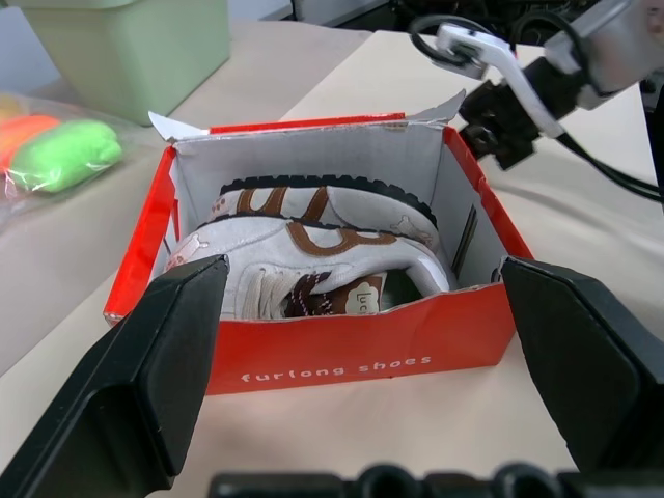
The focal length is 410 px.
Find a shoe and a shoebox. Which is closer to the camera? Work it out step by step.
Shoe: pixel (344, 201), depth ≈ 24.9 cm
Shoebox: pixel (437, 327), depth ≈ 19.5 cm
Comparison: 19.5 < 24.9
Answer: shoebox
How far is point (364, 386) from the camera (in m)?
0.226
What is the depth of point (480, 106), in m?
0.294
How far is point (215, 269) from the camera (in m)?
0.094
